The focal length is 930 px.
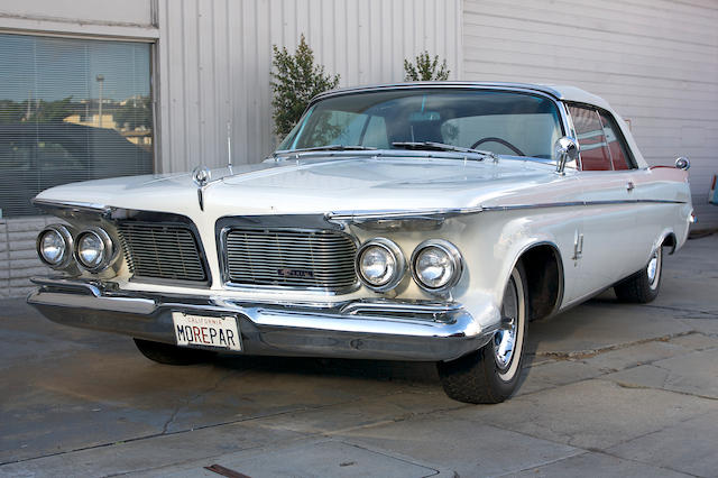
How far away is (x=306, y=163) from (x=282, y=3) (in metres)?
5.09

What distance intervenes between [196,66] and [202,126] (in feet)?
1.91

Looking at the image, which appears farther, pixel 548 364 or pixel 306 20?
pixel 306 20

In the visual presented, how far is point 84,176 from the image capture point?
845cm

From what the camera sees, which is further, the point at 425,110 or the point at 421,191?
the point at 425,110

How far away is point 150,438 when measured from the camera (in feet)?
12.8

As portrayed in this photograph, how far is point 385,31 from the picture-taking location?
1068cm

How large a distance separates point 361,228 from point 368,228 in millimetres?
29

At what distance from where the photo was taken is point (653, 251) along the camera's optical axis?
696 centimetres

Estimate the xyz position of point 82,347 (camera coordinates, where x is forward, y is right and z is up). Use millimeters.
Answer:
(5852, -1748, -684)

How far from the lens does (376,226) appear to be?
12.3 feet

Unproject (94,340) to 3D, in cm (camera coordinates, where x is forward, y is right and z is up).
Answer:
(606, -173, -66)

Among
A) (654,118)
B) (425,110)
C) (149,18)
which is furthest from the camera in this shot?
(654,118)

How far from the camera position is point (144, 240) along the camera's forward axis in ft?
14.3

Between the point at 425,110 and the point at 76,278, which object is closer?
the point at 76,278

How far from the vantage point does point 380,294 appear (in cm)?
384

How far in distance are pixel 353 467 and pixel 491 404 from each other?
112 cm

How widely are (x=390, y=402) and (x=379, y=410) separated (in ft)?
0.48

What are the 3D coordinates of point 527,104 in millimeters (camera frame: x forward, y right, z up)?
(5410, 987, 783)

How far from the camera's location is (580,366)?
5.26 meters

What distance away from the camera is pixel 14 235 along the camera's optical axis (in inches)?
310

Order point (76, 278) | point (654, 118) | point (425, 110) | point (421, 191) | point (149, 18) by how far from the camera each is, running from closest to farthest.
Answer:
1. point (421, 191)
2. point (76, 278)
3. point (425, 110)
4. point (149, 18)
5. point (654, 118)

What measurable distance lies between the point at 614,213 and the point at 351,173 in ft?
6.59
